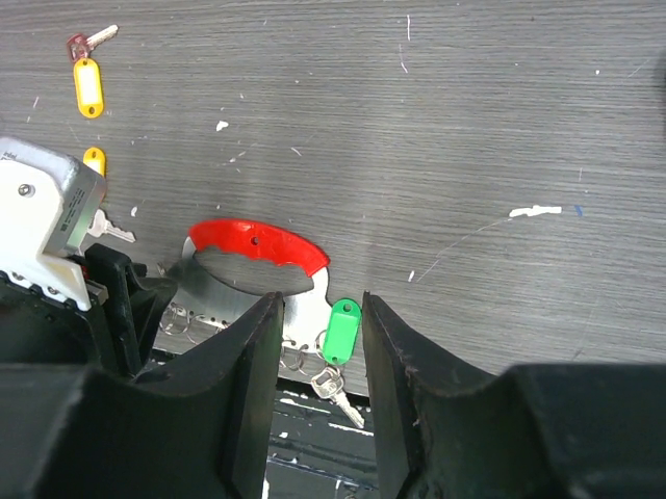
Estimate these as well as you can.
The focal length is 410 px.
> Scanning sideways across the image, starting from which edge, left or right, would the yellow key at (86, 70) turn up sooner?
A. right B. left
B.
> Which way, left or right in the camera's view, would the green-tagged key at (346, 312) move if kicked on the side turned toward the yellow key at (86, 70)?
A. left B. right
B.
